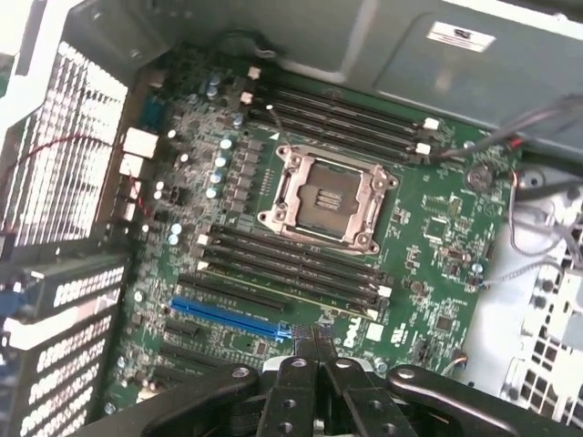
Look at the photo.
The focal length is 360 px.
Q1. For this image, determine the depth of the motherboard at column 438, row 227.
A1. 11.7 in

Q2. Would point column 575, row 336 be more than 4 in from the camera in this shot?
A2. yes

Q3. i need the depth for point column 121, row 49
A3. 8.6 in

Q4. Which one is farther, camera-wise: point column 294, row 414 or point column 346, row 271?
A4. point column 346, row 271

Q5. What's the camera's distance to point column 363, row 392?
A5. 3.5 in

